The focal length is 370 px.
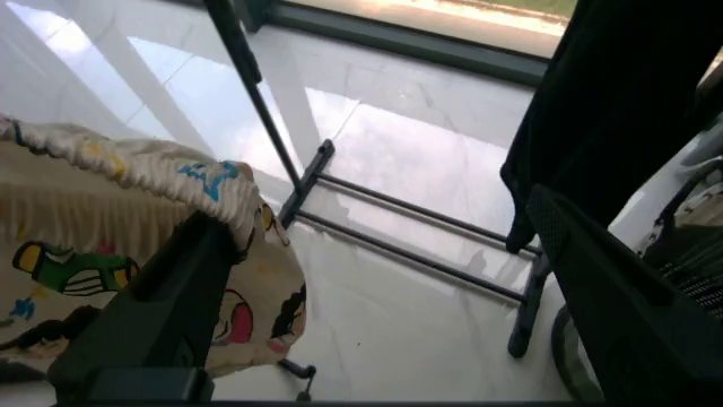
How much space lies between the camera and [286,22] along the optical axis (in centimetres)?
108.7

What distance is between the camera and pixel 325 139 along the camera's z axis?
903 mm

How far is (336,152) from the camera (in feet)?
2.913

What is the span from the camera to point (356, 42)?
1.005 meters

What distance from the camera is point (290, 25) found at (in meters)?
1.097

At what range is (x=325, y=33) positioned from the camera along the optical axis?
1.036 metres

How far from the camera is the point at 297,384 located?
0.719m

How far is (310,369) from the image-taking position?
709mm

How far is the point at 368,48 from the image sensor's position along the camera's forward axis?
100.2 centimetres
